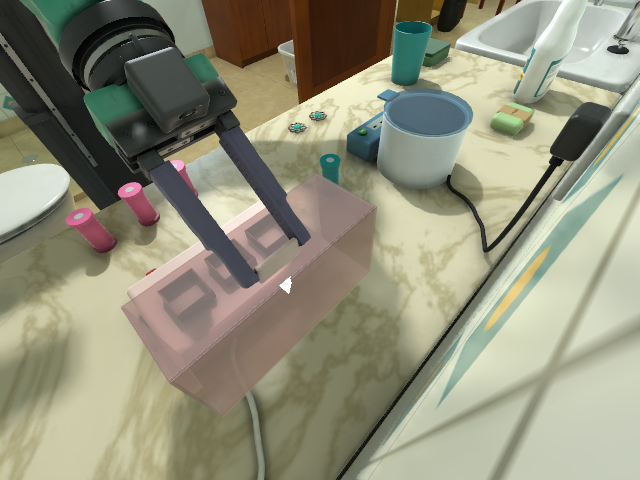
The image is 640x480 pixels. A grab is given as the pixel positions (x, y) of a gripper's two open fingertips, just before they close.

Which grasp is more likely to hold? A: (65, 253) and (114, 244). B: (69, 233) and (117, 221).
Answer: B

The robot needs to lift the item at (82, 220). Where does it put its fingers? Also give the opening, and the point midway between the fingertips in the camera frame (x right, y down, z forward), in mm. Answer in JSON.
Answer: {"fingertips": [[74, 242], [110, 220]], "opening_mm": 52, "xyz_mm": [-318, -12, 428]}

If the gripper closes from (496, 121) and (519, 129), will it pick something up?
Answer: No

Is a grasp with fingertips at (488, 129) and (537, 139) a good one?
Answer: No

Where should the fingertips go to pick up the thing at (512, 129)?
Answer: [[491, 116], [530, 129]]

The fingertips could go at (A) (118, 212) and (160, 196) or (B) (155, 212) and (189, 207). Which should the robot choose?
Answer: A

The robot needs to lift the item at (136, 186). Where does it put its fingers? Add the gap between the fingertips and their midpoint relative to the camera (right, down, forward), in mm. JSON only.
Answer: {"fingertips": [[122, 213], [157, 196]], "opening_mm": 53, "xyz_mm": [-270, -52, 458]}

